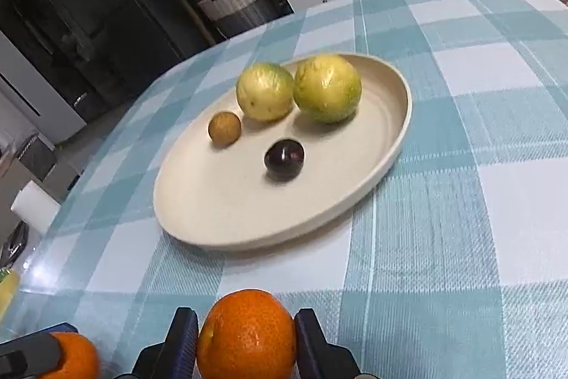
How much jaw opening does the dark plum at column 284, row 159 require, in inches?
For the dark plum at column 284, row 159, the width is 1.0 in.
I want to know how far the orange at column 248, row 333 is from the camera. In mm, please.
The orange at column 248, row 333 sits 109 mm from the camera.
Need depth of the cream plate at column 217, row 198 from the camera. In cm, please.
The distance between the lens and the cream plate at column 217, row 198 is 24.7 cm.
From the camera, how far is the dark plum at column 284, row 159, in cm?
In this image, the depth of the dark plum at column 284, row 159 is roughly 20.6 cm.
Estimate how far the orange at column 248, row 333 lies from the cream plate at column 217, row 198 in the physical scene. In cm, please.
Taking depth into account, the cream plate at column 217, row 198 and the orange at column 248, row 333 are 15.2 cm apart.
